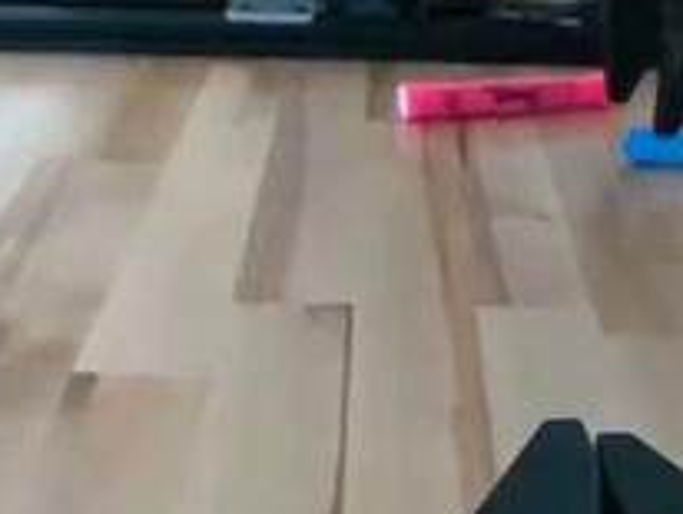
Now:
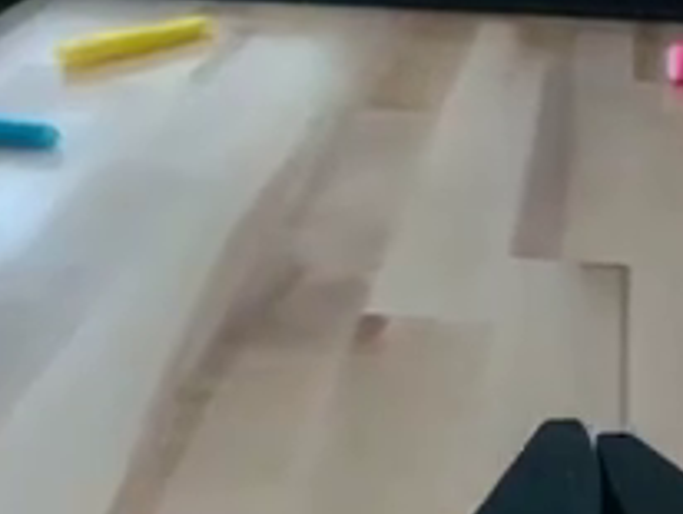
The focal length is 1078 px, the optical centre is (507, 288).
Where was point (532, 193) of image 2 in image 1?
[259, 239]
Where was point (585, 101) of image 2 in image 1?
[315, 143]
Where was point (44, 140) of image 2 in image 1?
out of view
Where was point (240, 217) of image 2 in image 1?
out of view
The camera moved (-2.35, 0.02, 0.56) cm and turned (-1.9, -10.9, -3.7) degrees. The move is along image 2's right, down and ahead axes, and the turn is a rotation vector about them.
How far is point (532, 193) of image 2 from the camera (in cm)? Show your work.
Match in image 1: (259, 239)
Lens distortion: small
Without the rotation = (259, 239) rotated by (1.9, 10.9, 3.7) degrees = (473, 196)
Parallax in x = 473 - 532 = -59 px
Pixels from centre = 473 - 507 = -34 px
Depth = (focal length × move right - pixels from centre × move ahead) / parallax = (1078 × (-2.35) - (-34) × 0.56) / (-59) = (-2533.3 - (-19.04)) / (-59) = -2514.26 / (-59) = 42.6 cm
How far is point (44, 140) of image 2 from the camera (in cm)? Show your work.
Match in image 1: out of view, so can't triangulate
Depth ≈ 45.2 cm
